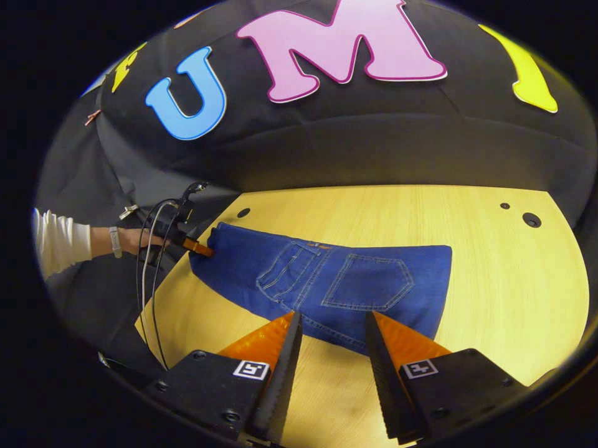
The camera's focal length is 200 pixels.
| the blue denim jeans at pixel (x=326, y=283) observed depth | 30.4 centimetres |
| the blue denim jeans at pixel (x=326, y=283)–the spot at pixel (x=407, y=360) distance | 24.1 centimetres |
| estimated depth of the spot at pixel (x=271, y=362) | 7.7 centimetres |
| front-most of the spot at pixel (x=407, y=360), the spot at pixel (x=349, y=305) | The spot at pixel (x=407, y=360) |
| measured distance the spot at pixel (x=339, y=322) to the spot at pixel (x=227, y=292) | 27.1 centimetres |
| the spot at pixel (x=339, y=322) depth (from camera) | 24.1 centimetres |
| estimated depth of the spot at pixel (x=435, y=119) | 27.0 centimetres |
